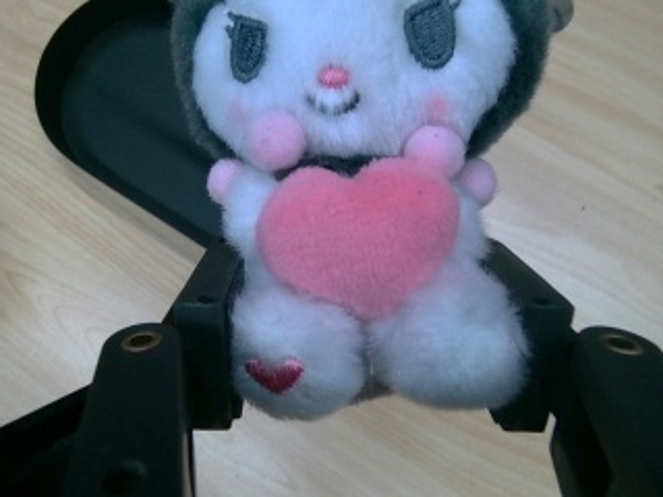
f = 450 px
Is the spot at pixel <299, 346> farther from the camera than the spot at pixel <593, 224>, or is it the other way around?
the spot at pixel <593, 224>

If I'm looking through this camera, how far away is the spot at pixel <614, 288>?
approx. 29.4 centimetres

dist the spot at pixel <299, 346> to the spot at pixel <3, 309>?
approx. 33.1 centimetres

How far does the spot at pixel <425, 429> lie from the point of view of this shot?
approx. 28.1 centimetres

